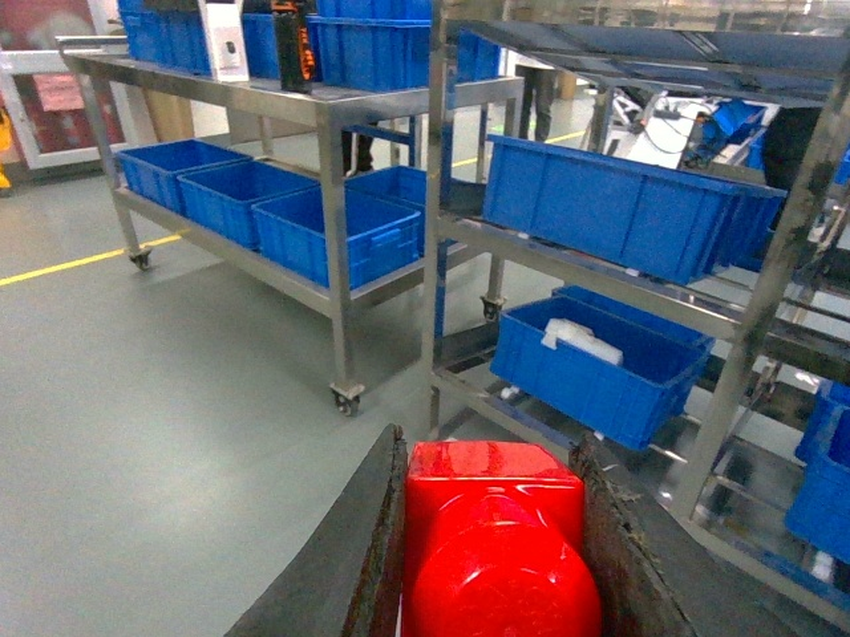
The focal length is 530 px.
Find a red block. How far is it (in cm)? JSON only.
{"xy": [494, 510], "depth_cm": 8.4}
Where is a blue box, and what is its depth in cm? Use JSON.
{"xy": [654, 219], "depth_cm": 91.4}
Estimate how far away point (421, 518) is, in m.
0.09
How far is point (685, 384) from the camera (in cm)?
119.9
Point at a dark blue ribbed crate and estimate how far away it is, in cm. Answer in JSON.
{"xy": [152, 169], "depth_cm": 200.2}
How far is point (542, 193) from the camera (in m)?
1.05
